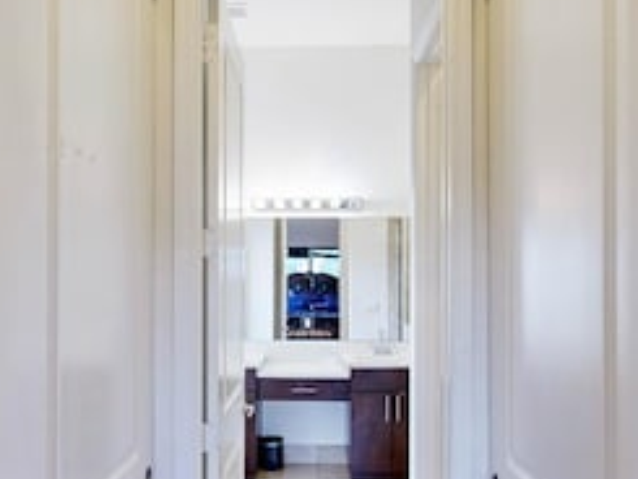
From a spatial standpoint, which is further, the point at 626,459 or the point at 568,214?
the point at 568,214

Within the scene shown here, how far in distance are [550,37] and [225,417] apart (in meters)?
1.37

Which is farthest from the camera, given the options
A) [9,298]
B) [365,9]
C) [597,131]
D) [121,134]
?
[365,9]

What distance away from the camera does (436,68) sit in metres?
2.72

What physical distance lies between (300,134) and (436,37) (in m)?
2.28

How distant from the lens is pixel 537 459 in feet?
4.64

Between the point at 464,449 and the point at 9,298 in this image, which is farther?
the point at 464,449

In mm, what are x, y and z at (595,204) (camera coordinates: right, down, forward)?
(438, -53, 1151)

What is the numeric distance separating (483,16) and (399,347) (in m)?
3.20

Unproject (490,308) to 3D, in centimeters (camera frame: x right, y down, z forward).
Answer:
(42, 17, 175)

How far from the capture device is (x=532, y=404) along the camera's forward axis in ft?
4.78

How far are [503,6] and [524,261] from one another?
611mm

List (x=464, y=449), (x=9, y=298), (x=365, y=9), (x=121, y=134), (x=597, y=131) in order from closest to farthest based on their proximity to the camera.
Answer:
1. (x=9, y=298)
2. (x=597, y=131)
3. (x=121, y=134)
4. (x=464, y=449)
5. (x=365, y=9)

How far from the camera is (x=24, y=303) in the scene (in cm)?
91

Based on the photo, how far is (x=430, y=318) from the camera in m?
2.67

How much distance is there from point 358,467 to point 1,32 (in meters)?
4.04

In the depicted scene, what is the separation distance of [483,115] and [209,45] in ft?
2.55

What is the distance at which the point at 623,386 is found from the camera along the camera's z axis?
3.37 feet

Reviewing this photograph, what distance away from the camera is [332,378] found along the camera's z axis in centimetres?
442

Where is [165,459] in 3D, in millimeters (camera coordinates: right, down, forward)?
(-389, 558, 1738)

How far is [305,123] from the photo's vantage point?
15.5 ft

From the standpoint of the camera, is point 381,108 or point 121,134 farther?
point 381,108

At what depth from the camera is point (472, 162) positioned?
179cm
